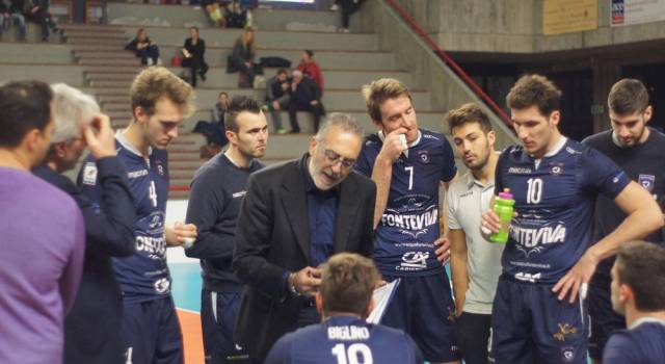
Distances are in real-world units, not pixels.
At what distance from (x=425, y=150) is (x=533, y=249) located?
1121 millimetres

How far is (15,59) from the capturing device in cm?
2138

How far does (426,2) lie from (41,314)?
21274 mm

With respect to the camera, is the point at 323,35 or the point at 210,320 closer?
the point at 210,320

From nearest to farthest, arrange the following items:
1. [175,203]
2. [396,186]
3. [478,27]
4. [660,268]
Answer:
1. [660,268]
2. [396,186]
3. [175,203]
4. [478,27]

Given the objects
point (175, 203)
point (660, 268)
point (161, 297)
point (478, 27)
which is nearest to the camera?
point (660, 268)

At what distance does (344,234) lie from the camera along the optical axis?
15.7 feet

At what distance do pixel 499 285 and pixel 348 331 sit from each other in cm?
197

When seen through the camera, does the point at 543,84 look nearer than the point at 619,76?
Yes

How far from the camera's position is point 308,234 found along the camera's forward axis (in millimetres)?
4754

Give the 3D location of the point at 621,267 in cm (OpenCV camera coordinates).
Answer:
(110, 33, 386)

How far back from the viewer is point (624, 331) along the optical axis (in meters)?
3.71

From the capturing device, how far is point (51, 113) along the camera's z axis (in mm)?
3477

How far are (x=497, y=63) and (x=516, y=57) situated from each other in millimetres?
1537

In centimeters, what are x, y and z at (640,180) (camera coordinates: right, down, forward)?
(183, -1, 602)

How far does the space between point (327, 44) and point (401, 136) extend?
19.1 meters

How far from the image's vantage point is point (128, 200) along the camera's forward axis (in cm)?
391

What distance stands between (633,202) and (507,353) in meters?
1.02

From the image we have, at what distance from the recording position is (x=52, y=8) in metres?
25.9

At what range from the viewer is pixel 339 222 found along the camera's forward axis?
188 inches

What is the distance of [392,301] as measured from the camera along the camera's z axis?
6012mm

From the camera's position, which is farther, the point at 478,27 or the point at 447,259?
the point at 478,27

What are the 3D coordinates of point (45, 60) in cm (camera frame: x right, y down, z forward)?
(-617, -260, 2175)
